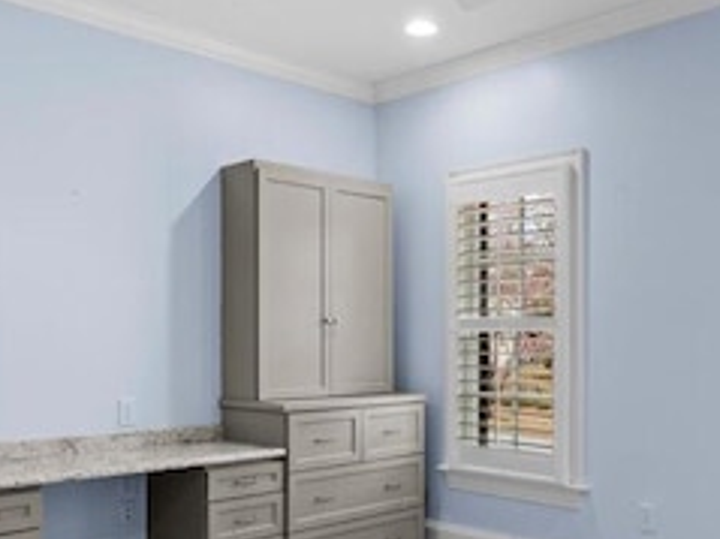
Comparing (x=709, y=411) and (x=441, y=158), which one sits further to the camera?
(x=441, y=158)

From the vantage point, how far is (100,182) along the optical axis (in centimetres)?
455

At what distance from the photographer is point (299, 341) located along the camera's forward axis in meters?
4.80

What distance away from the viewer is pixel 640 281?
4135 mm

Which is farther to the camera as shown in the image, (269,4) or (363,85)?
(363,85)

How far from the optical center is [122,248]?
459 centimetres

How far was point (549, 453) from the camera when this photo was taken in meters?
4.46

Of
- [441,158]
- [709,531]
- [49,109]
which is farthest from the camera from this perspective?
[441,158]

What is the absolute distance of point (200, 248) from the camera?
487 cm

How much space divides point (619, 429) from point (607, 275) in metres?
0.76

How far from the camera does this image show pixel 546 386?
4.53 m

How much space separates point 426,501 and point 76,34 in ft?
9.94

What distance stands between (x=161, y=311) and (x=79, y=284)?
433 mm

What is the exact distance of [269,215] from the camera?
4.74 m

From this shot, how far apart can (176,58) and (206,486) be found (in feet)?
7.28

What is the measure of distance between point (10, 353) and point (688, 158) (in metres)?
3.19

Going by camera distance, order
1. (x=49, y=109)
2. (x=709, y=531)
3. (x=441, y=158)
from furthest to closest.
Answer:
(x=441, y=158)
(x=49, y=109)
(x=709, y=531)

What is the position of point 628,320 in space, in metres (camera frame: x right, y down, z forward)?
(1.31, 0.25, 4.17)

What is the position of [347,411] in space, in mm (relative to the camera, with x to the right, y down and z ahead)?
(-45, 752, 4662)

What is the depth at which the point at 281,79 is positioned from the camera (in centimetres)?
531

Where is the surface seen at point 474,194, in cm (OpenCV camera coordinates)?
(66, -41, 498)

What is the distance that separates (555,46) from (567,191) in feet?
2.51
